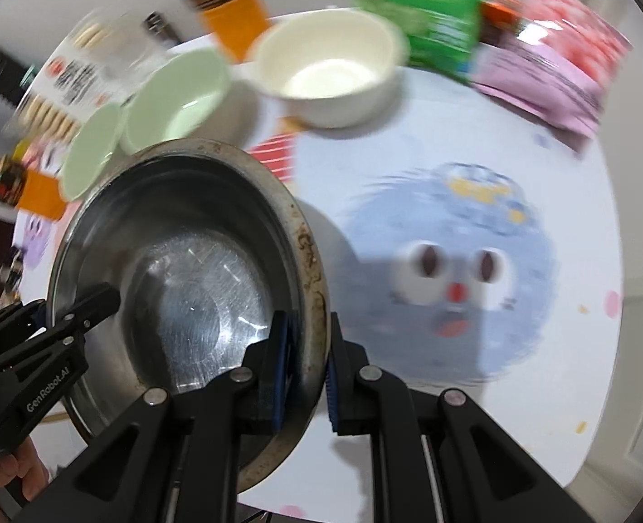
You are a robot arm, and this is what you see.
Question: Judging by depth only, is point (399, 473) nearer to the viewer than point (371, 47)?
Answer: yep

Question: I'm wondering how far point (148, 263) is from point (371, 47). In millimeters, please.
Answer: about 242 mm

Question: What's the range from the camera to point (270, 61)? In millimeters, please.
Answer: about 182 mm

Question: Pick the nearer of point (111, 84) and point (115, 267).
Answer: point (115, 267)

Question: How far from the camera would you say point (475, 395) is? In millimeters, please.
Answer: about 178 mm

